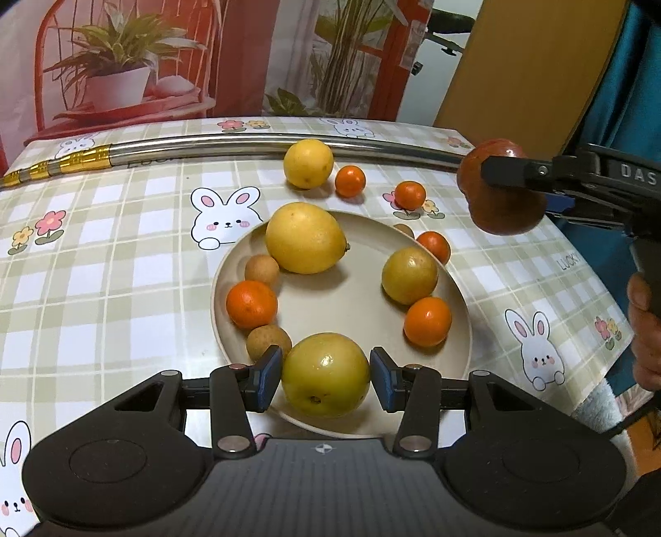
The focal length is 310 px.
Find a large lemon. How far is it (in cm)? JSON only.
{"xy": [306, 241], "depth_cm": 21.8}
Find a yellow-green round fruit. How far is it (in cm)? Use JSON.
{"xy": [324, 370], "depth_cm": 13.3}
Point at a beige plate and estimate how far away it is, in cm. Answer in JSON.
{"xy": [345, 300], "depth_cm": 24.5}
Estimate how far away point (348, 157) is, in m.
0.405
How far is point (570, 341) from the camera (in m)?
0.277
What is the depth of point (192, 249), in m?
0.251
